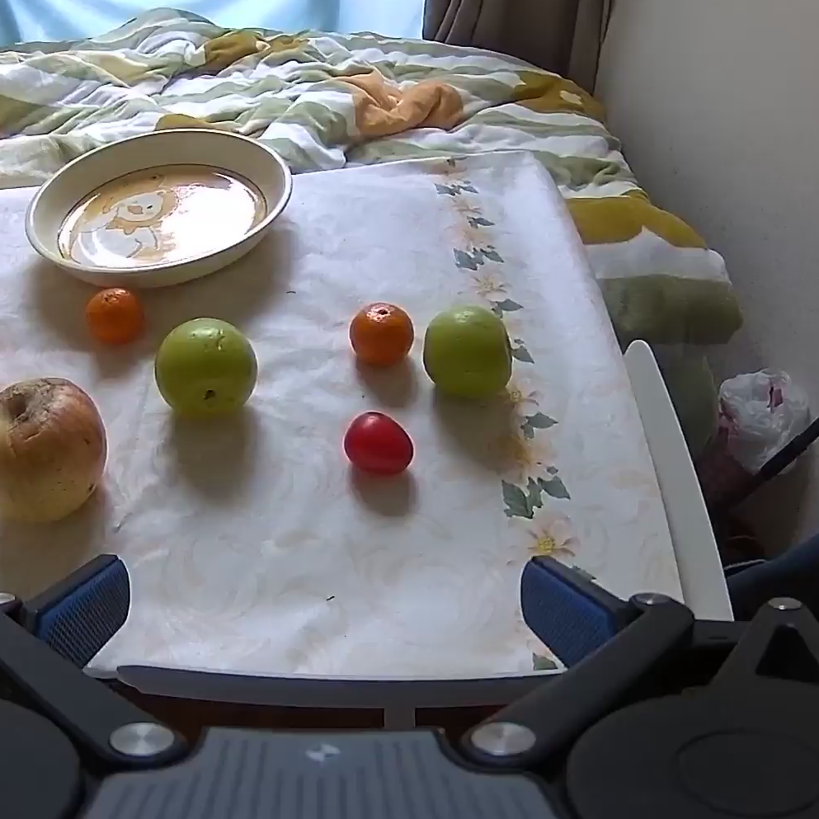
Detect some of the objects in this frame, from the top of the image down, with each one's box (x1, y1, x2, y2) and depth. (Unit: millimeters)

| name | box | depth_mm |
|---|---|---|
| white round bowl | [26, 129, 291, 288] | 460 |
| orange fruit | [85, 288, 144, 345] | 349 |
| orange fruit | [350, 303, 414, 366] | 342 |
| green apple | [423, 305, 512, 398] | 317 |
| green apple | [155, 318, 257, 417] | 300 |
| white plastic bag | [719, 369, 811, 473] | 678 |
| red cherry tomato | [344, 412, 414, 476] | 301 |

